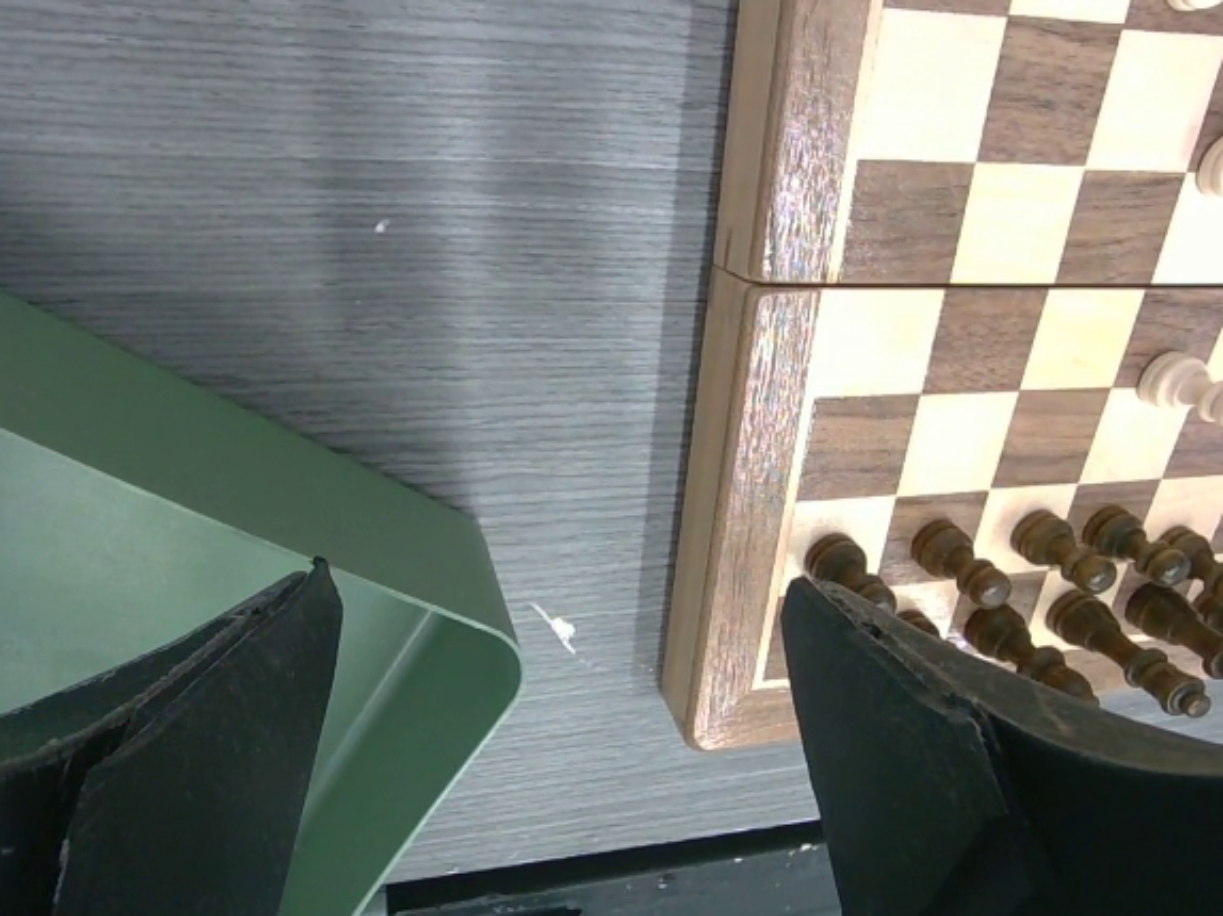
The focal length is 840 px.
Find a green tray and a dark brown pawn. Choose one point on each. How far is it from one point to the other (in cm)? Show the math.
Green tray: pixel (96, 503), depth ~ 20.5 cm
Dark brown pawn: pixel (944, 548), depth ~ 23.5 cm
Offset in the image plane ~ 22.2 cm
Depth offset = 23.5 - 20.5 = 3.0 cm
Total distance = sqrt(offset in the image plane**2 + depth offset**2) = sqrt(22.2**2 + 3.0**2) = 22.4 cm
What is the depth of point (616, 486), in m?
0.24
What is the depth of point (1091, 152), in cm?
19.8
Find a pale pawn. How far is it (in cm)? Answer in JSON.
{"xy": [1175, 382], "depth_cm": 22.3}
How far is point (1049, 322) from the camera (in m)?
0.22
